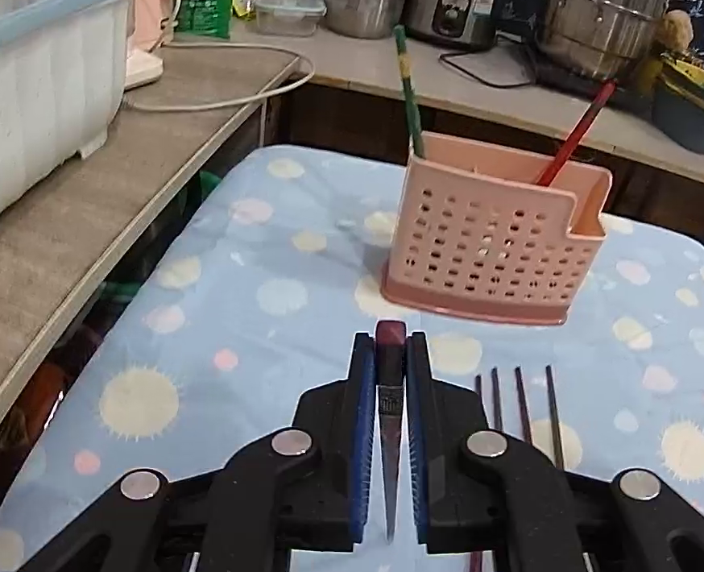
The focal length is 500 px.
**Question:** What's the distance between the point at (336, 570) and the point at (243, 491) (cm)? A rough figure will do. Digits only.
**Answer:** 26

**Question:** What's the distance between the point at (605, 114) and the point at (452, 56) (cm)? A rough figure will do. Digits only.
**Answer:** 35

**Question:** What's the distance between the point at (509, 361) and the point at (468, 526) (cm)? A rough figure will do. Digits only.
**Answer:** 37

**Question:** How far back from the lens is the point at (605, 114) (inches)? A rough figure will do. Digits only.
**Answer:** 34

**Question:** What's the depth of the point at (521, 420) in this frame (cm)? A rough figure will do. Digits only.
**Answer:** 37

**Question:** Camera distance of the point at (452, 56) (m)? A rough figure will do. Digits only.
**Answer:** 0.96

